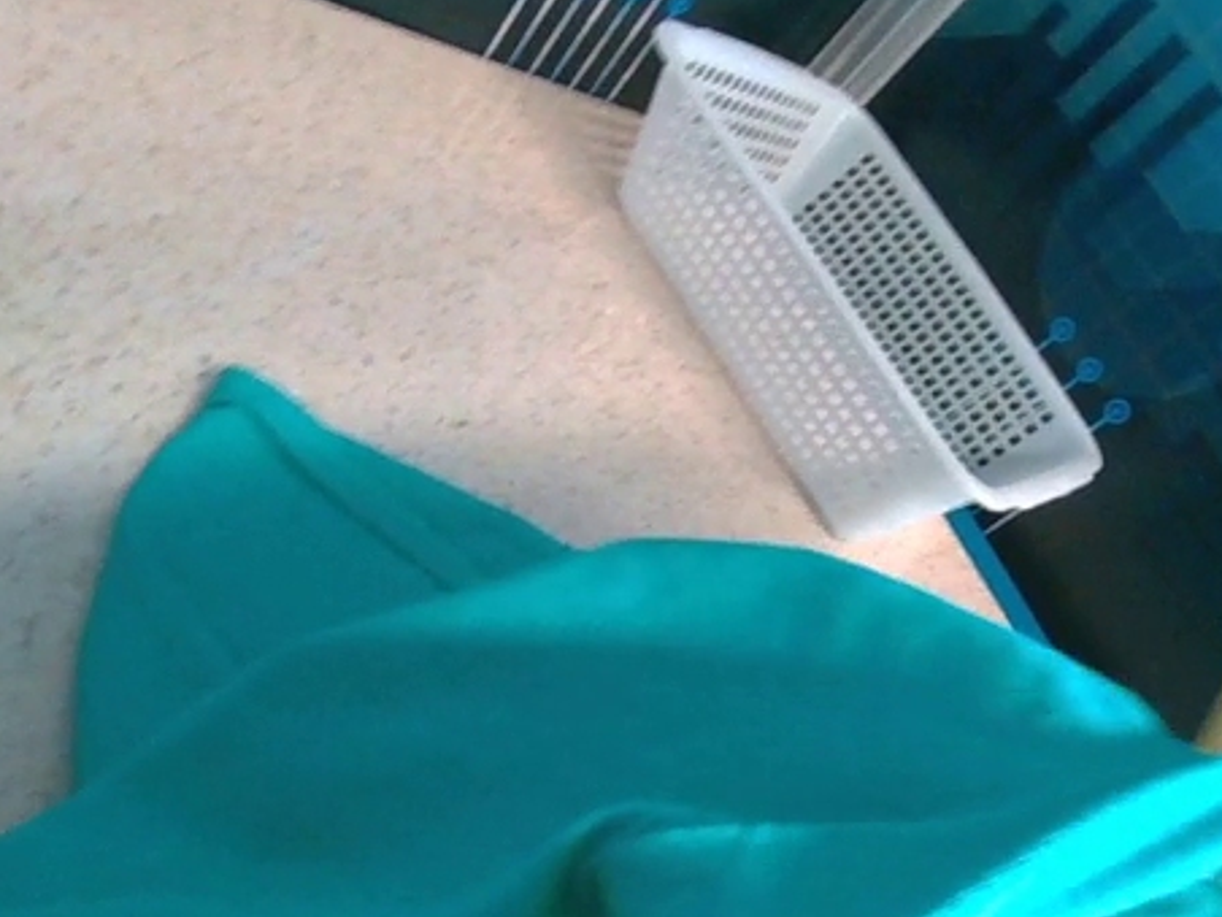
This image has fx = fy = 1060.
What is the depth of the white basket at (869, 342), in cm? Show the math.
Actual span ≈ 32.8 cm
Edge pixels: (659, 28), (976, 503)
Span in pixels = √((976 - 659)² + (503 - 28)²) = 571 px
Depth = focal length × actual span / span in pixels = 1060 × 32.8 / 571 = 60.9 cm
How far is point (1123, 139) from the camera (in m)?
0.729
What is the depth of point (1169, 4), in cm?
70.0
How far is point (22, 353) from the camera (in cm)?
34.2
